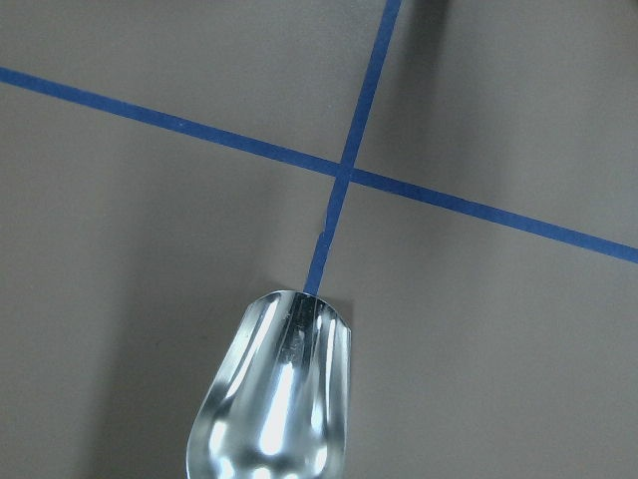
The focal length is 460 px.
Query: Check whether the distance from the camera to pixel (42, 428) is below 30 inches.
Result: Yes
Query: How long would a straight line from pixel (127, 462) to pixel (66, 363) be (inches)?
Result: The straight-line distance between pixel (127, 462) and pixel (66, 363) is 3.2 inches.
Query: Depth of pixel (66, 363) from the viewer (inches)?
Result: The distance from the camera to pixel (66, 363) is 12.5 inches.
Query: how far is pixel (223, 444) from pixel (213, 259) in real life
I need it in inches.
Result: Pixel (223, 444) lies at a distance from pixel (213, 259) of about 4.7 inches.
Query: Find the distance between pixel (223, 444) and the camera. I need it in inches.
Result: The distance between the lens and pixel (223, 444) is 11.3 inches.
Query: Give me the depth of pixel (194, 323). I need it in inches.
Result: As far as I can tell, pixel (194, 323) is 12.6 inches from the camera.
